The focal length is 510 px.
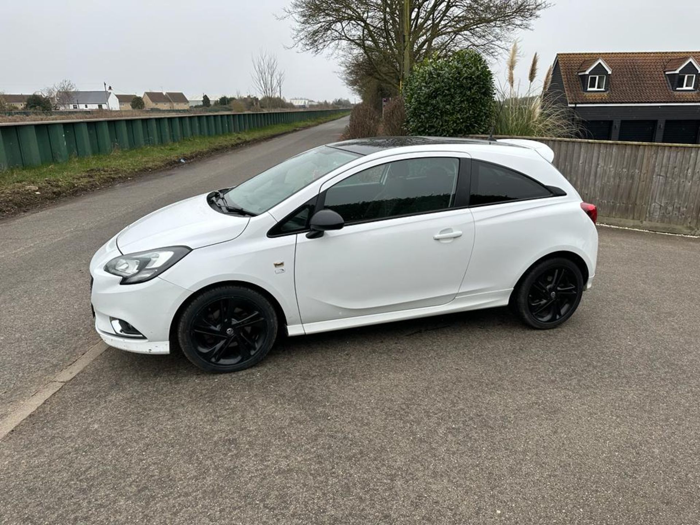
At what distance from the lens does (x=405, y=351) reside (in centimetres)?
392

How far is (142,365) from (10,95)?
65.7 meters

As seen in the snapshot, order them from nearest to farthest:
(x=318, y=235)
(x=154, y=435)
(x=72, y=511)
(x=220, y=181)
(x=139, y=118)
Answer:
(x=72, y=511) < (x=154, y=435) < (x=318, y=235) < (x=220, y=181) < (x=139, y=118)

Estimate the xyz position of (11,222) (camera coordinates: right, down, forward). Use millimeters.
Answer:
(-5657, -662, 8469)

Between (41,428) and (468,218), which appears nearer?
(41,428)

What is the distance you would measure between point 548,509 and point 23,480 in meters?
2.58

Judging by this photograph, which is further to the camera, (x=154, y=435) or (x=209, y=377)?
(x=209, y=377)

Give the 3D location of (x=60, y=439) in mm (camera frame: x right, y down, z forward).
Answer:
(-1639, 1002, 2865)

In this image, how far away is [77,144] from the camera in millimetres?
14938

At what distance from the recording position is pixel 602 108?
41.5 metres

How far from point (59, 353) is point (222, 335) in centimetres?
141

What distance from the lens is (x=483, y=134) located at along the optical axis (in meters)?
9.96

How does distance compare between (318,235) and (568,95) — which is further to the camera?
(568,95)

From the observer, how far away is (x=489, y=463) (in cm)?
269

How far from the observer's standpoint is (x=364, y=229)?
3658 mm

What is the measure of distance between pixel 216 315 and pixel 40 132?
12782 mm

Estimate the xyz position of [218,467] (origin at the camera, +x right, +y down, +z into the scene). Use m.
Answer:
(-0.69, 1.07, 2.65)

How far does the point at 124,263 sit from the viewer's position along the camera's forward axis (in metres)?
3.41

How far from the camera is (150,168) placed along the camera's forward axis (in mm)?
15141

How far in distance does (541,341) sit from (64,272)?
5091mm

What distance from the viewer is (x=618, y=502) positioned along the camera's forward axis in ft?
7.97

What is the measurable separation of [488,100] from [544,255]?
22.3 feet

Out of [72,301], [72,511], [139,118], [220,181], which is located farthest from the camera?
[139,118]
